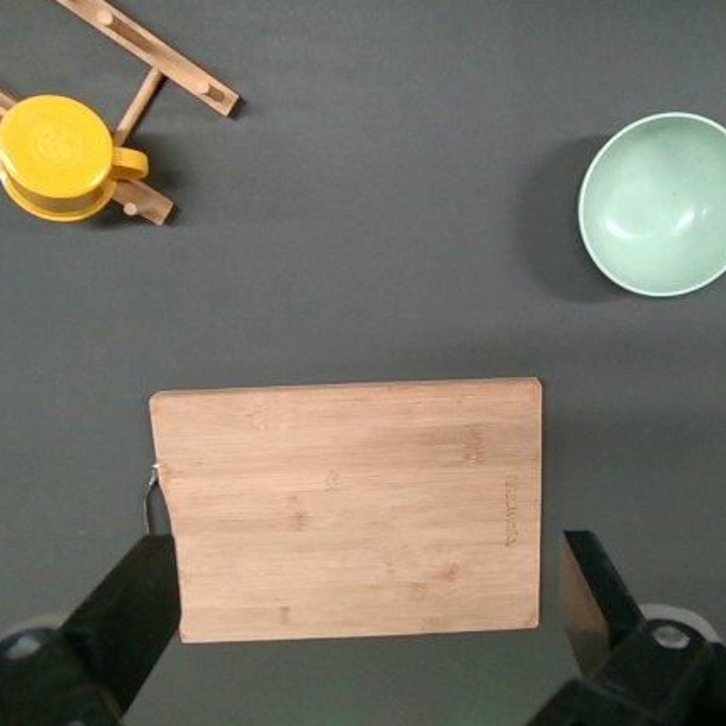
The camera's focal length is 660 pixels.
Query: If the picture stays fixed, which way must the frame move to put the bowl located at (669, 192) in the centre, left or right?
Result: right
Query: For someone standing in front of the camera and facing it, is the yellow cup to their left or right?
Result: right
Query: To centre the yellow cup in the next shot, should the wrist yaw right or left?
Result: left
